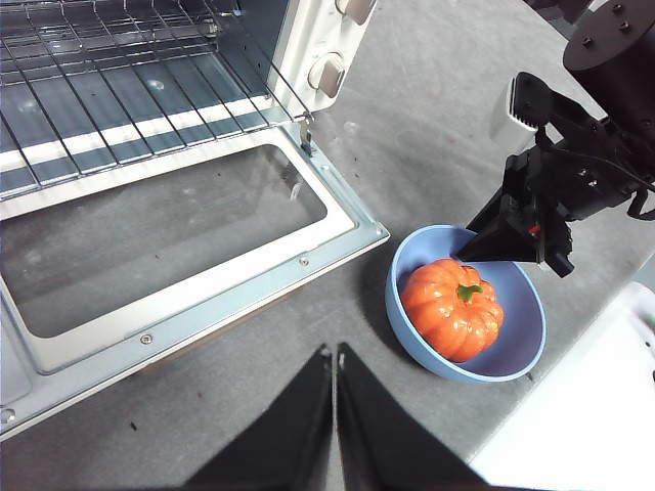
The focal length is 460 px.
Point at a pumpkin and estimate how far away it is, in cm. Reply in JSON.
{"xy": [450, 308], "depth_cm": 35.4}
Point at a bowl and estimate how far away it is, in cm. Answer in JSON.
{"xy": [522, 339], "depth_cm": 38.5}
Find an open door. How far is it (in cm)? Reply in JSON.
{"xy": [206, 226], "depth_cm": 38.6}
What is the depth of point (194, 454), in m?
0.294
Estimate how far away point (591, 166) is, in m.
0.307
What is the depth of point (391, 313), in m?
0.366
